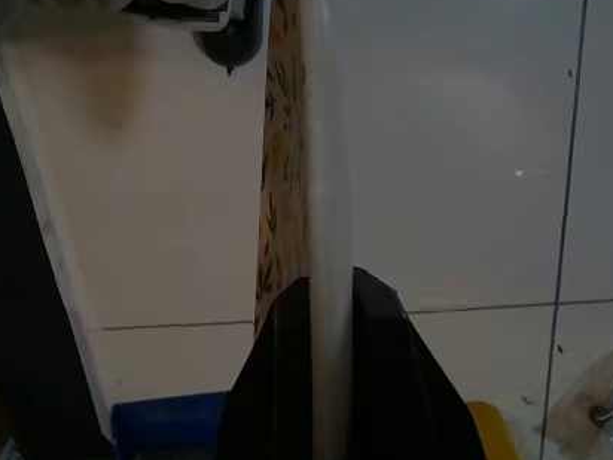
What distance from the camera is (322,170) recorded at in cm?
8.8

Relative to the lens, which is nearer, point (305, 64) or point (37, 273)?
point (305, 64)

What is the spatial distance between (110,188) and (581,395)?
590 mm

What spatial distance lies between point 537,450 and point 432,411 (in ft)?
2.566

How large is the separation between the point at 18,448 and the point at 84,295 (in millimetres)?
250

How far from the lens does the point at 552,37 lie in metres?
0.579

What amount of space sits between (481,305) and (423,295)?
67 millimetres

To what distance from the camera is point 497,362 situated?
2.378ft

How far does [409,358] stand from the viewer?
8.1cm

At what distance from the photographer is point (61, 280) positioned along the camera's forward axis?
0.690m

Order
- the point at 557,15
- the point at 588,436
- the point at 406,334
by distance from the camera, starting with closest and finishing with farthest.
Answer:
the point at 406,334 < the point at 557,15 < the point at 588,436

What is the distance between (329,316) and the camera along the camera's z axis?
8.2cm

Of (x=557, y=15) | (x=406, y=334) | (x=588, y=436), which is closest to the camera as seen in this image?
(x=406, y=334)

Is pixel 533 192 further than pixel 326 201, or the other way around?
pixel 533 192

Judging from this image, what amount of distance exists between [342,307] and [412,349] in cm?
1.1

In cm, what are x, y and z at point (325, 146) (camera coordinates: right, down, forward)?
(0.3, -1.2, 8.9)

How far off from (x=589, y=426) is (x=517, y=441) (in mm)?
85

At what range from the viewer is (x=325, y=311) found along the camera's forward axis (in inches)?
3.21

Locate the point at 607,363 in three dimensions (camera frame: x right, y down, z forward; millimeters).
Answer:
(344, 152, 721)

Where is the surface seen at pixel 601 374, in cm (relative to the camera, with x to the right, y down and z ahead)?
(33.9, 16.5, 72.6)

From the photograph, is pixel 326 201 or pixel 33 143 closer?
pixel 326 201

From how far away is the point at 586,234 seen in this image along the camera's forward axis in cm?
66.4

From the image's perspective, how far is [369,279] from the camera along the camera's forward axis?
94 mm
